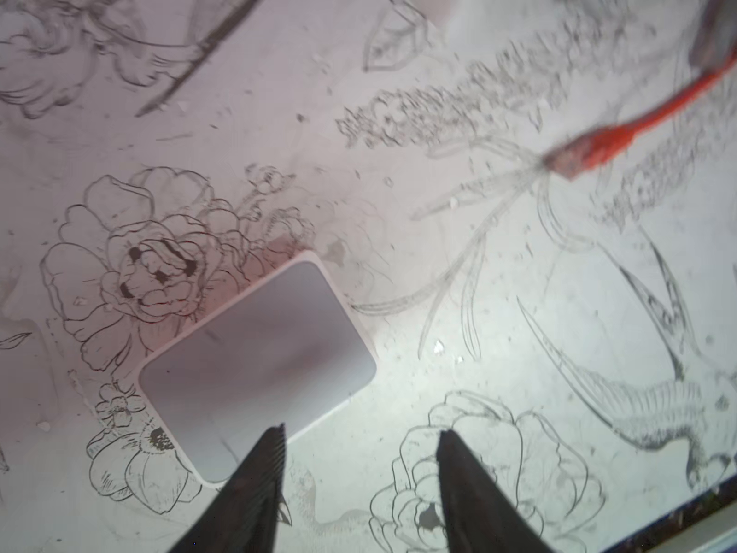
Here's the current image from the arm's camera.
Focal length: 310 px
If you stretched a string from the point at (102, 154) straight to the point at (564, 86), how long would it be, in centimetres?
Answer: Roughly 24.4 cm
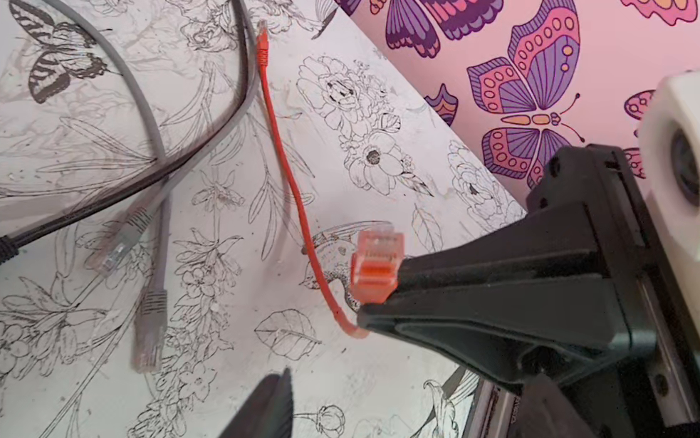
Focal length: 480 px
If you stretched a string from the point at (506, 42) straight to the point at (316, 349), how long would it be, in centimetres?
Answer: Roughly 43.3 cm
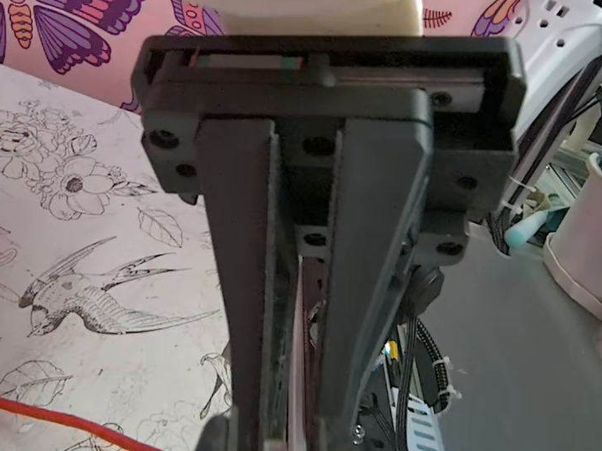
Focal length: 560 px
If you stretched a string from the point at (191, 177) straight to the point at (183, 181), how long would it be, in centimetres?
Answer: Roughly 0.4 cm
